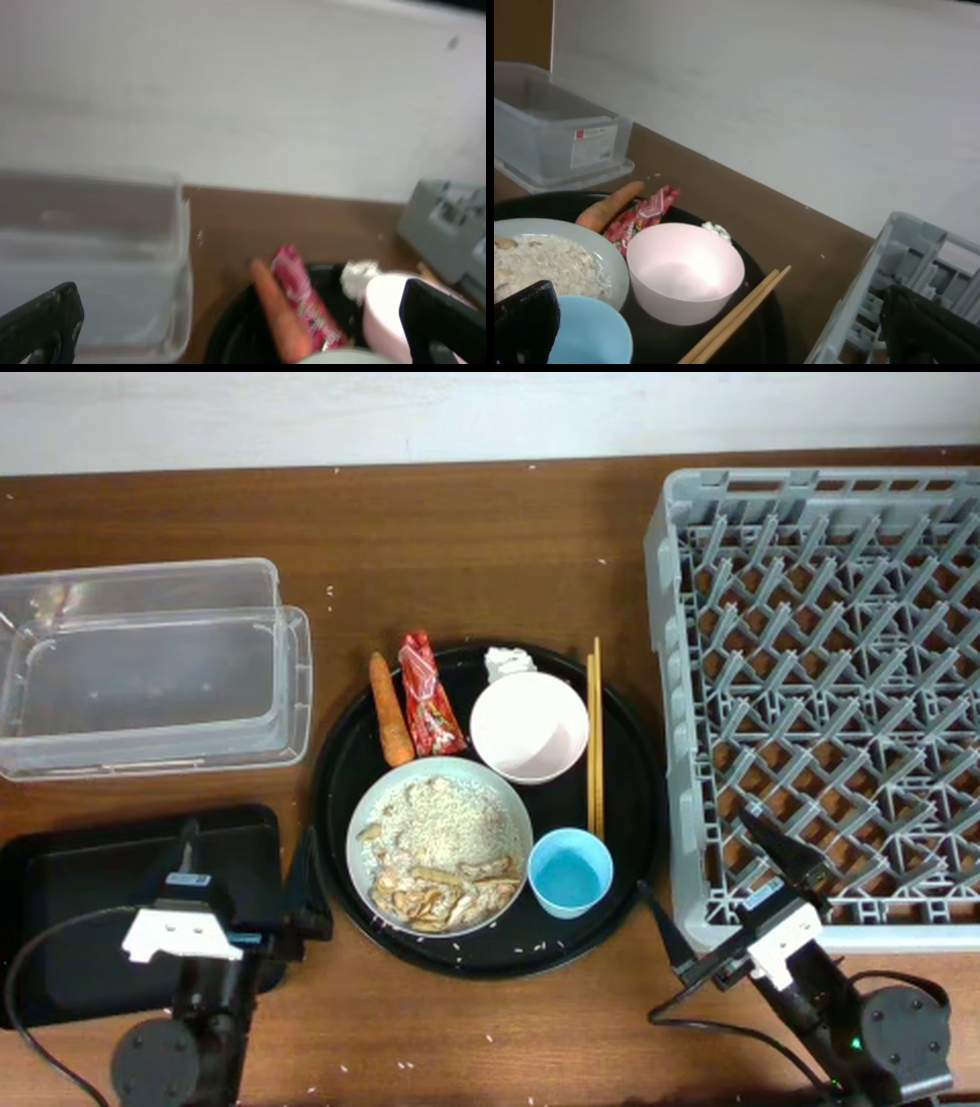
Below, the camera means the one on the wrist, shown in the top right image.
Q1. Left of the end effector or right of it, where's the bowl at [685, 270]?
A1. Left.

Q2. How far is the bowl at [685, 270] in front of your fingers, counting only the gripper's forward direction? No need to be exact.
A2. Approximately 9 in.

